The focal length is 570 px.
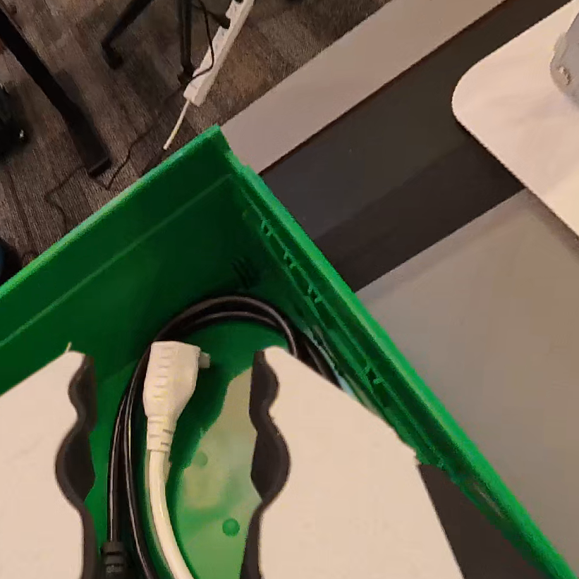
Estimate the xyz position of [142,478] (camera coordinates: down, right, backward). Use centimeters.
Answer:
(11.4, -8.9, -31.6)

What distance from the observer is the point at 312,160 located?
1.328 feet

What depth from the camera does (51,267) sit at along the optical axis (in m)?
0.290

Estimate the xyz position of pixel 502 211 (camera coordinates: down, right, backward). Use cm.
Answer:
(-3.4, 10.5, -34.2)

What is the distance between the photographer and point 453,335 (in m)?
0.312

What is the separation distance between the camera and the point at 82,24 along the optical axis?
7.291ft

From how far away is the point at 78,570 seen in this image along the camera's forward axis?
2.51 inches

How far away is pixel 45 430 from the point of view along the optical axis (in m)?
0.089

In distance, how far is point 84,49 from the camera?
2.129 m

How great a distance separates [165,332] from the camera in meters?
0.344

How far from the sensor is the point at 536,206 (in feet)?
1.110
